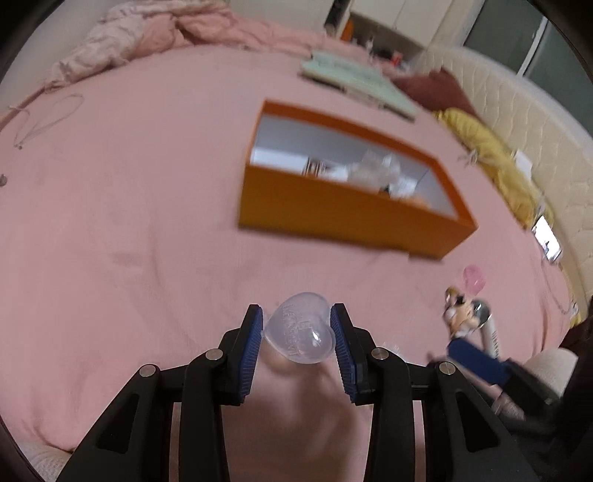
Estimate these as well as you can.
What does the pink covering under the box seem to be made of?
Fabric
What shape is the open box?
The open box is rectangular.
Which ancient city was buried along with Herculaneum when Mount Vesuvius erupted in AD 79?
Pompeii was buried along with Herculaneum.
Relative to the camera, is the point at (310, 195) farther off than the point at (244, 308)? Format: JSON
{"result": true}
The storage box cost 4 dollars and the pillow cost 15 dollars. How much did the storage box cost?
4 dollars
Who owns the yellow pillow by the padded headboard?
I can't tell who owns it from the photo.
